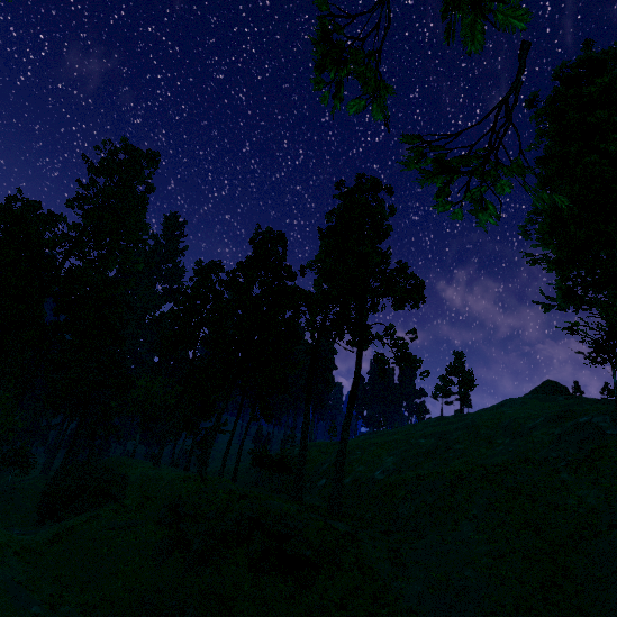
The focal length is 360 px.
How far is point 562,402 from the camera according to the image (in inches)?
2046

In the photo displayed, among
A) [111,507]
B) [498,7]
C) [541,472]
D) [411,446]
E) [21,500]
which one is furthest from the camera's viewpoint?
[21,500]

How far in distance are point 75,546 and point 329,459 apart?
29338mm

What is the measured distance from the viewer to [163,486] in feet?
109

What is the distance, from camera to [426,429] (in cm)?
5289

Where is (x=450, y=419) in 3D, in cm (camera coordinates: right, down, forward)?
(2201, 1728, 5819)

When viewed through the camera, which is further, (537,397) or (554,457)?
(537,397)

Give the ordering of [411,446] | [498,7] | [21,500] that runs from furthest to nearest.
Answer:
[21,500] > [411,446] > [498,7]

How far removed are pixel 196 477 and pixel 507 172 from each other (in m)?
37.5

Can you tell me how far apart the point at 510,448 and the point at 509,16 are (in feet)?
136

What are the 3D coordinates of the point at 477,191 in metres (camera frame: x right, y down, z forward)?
(1.35, -0.95, 2.92)

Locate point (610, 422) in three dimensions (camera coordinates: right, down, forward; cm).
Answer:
(2667, 995, 3350)

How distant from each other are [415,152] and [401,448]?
47.8m

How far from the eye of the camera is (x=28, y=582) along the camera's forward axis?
23.3 m

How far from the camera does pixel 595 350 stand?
3764cm

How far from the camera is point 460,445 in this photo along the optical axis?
4162 cm

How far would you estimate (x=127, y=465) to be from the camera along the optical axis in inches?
1807

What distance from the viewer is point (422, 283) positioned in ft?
127

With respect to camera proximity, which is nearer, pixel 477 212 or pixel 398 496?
pixel 477 212

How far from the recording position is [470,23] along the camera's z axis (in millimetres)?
2319

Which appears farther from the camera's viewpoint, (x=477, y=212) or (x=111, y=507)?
(x=111, y=507)

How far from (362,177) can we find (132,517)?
133ft

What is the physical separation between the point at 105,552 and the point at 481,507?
89.3 ft
